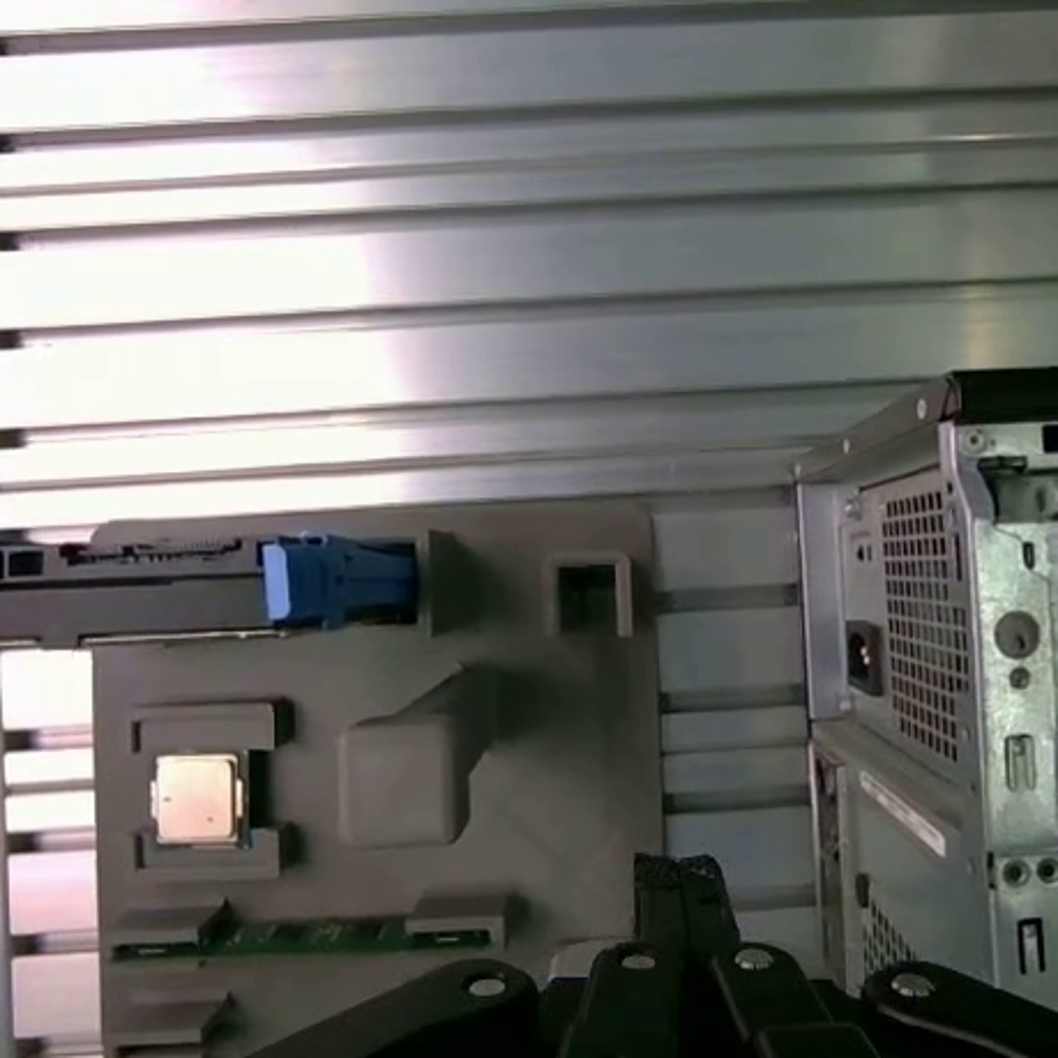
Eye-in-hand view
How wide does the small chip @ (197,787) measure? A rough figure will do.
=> 3 centimeters
